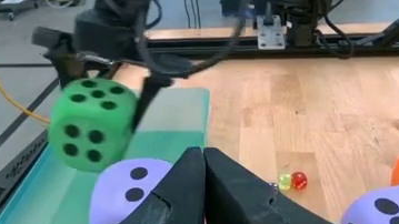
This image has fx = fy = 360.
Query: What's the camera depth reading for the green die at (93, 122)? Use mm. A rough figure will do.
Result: Approximately 361 mm
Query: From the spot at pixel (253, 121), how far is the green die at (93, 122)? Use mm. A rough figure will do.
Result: Approximately 261 mm
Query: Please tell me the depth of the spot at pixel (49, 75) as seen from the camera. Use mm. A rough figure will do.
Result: Approximately 2720 mm
